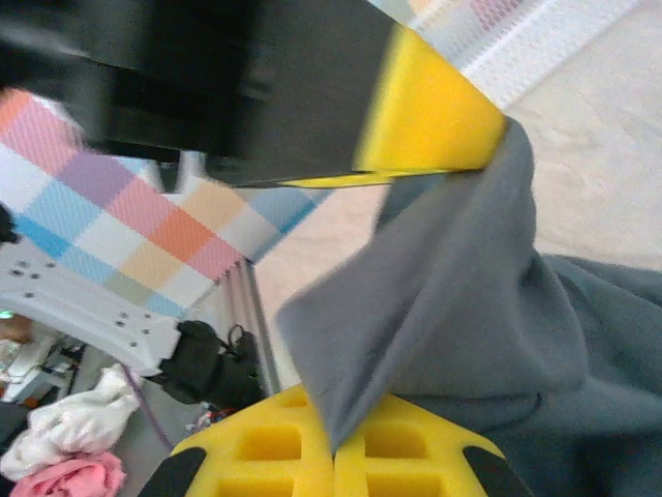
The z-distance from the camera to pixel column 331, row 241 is 0.64 meters.
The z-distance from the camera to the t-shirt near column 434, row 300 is 0.08 meters.
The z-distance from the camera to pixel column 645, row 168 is 0.38 meters.
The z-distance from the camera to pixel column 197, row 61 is 0.11 meters.
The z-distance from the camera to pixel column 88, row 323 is 0.41 meters.
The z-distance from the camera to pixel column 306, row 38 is 0.10 meters.
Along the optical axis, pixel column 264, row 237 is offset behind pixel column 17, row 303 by 0.43 meters.
